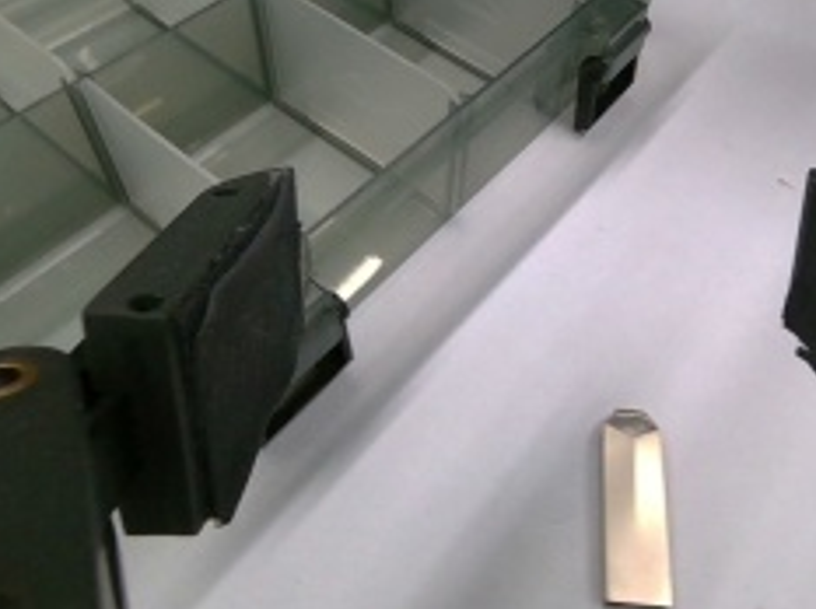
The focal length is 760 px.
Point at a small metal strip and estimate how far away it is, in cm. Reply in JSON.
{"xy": [639, 523], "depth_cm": 15.0}
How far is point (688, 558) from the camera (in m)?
0.150
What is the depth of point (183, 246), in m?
0.081
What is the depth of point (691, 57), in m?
0.245
